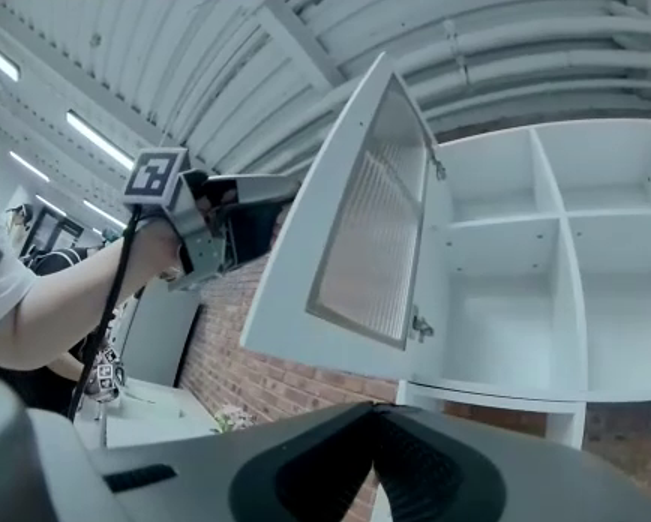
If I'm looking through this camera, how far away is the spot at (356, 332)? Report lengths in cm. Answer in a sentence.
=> I'd say 25.8cm.
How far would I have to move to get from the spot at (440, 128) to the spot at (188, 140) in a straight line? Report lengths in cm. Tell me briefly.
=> Around 246.7cm, point to point.
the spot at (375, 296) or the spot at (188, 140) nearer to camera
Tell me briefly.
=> The spot at (375, 296), I think.
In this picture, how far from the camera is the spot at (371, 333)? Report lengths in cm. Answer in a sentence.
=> Its depth is about 27.8cm.
